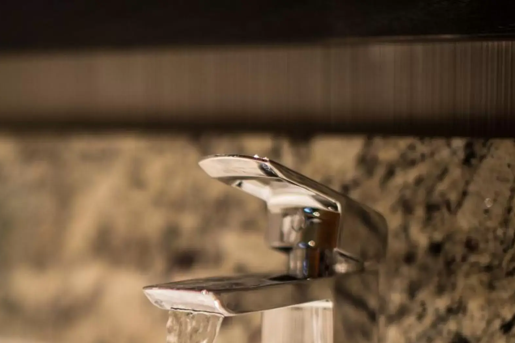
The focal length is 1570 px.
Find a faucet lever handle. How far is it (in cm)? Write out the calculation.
Pixel: (306, 210)
Edge pixels: (206, 157), (382, 253)
Apparent size = sqrt((382 - 206)^2 + (253 - 157)^2) = 200 px
Real size ≈ 10.1 cm
Depth = focal length * real size / apparent size = 1570 * 10.1 / 200 = 79.3 cm
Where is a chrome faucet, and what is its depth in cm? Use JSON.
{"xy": [304, 300], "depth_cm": 78.8}
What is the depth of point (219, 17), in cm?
90.2
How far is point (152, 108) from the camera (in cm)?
94.4
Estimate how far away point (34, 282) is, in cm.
101.7
